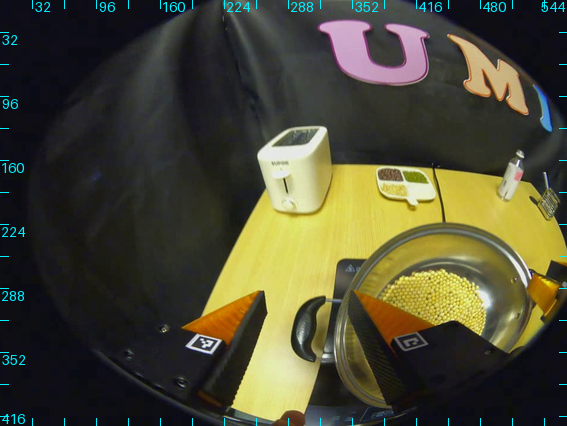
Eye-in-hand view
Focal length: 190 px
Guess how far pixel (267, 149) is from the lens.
Approximately 15.3 inches.
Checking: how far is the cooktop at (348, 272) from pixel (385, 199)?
That's roughly 10.1 inches.
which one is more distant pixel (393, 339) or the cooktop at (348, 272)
Looks like the cooktop at (348, 272).
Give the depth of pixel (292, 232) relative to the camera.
Estimated at 15.2 inches.
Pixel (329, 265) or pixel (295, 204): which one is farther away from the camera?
Pixel (295, 204), I'd say.
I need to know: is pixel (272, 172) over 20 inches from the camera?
no
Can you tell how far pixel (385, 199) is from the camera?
It's 15.8 inches away.
